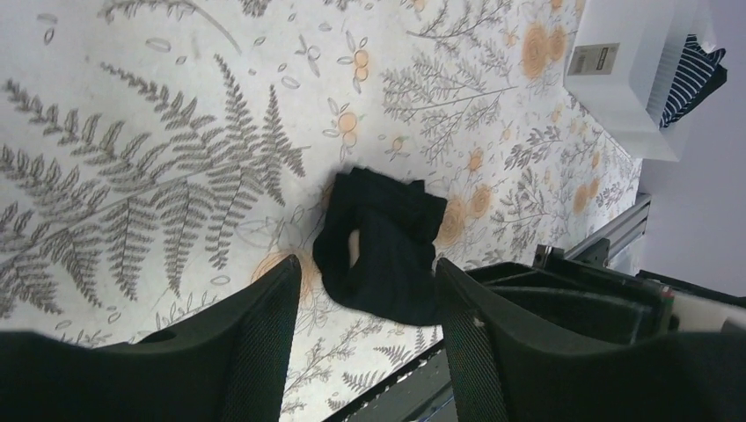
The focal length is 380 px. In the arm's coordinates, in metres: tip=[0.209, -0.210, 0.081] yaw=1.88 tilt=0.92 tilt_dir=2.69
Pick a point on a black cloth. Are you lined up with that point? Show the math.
Black cloth: at (382, 207)
Where the gripper would land, going straight down: (278, 223)
Offset right in the image ≈ 0.052 m
Offset up in the image ≈ 0.005 m
Image right, in the arm's axes = (cos(yaw), sin(yaw)) = (cos(1.88), sin(1.88)) = (-0.304, 0.953)
Image up, in the arm's axes = (-sin(yaw), cos(yaw)) = (-0.953, -0.304)
Move = offset right × image right + offset up × image up = 0.052 × (-0.304, 0.953) + 0.005 × (-0.953, -0.304) = (-0.021, 0.048) m
Goal = tip + move = (0.209, -0.210) + (-0.021, 0.048) = (0.188, -0.162) m
Length of the move = √((-0.021)² + 0.048²) = 0.052 m
Lined up (within 0.02 m)? 0.052 ≥ 0.02, so no
